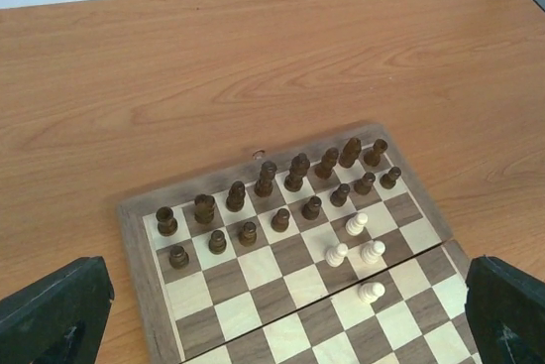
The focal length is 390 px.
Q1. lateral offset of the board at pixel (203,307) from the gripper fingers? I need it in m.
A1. left by 0.066

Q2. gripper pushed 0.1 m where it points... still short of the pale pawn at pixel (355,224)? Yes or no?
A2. yes

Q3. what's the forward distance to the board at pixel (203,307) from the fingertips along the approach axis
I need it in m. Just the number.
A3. 0.149

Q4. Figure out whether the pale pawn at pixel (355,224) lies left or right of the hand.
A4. right

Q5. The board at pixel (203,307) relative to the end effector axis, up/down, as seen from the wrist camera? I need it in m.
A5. down by 0.175

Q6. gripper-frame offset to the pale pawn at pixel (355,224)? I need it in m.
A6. right by 0.061 / down by 0.143 / forward by 0.214

